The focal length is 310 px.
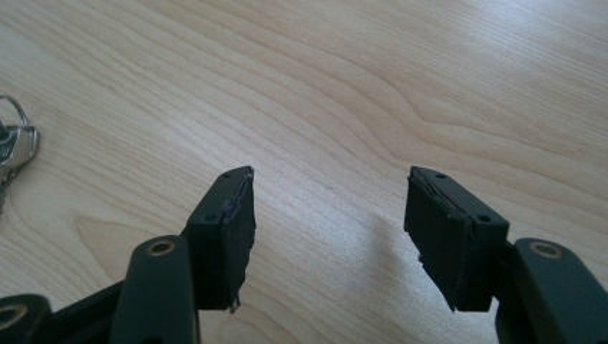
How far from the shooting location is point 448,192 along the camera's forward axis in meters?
0.08

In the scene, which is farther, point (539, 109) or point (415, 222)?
point (539, 109)

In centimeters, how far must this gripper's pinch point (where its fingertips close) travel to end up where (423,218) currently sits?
3.6

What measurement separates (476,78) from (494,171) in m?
0.05

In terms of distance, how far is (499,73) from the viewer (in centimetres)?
15.7

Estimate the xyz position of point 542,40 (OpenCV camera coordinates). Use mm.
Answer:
(127, -70, 164)

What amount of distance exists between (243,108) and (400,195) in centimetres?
8.4

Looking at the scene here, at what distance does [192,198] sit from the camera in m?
0.13

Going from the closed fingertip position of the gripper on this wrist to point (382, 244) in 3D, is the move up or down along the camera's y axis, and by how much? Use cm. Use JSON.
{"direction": "down", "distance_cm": 2.2}

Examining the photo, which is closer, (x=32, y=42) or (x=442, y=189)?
(x=442, y=189)

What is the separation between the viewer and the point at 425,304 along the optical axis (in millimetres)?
115

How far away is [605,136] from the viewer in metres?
0.14

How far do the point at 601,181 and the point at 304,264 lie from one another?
13.1 centimetres

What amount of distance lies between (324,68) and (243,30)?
0.05 metres

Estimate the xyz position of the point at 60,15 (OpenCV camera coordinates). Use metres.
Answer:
(-0.143, -0.092, 0.182)

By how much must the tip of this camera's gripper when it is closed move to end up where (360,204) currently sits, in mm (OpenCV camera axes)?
(15, 7, 18)

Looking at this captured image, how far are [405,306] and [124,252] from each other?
111mm

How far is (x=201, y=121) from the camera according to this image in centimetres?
14.9

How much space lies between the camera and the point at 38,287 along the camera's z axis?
0.12 m

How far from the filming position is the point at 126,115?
152 millimetres

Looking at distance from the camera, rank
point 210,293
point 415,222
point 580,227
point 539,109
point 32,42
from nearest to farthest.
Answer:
point 210,293, point 415,222, point 580,227, point 539,109, point 32,42

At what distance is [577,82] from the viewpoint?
0.15m

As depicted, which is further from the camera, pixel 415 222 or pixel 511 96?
pixel 511 96

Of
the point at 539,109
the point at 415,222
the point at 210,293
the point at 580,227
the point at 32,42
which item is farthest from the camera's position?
the point at 32,42

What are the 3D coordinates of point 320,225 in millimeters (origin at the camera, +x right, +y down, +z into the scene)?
(7, 22, 127)

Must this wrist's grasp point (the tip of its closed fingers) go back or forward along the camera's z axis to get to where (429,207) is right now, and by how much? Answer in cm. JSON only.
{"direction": "back", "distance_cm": 2.9}

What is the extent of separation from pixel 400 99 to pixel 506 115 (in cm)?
5.0
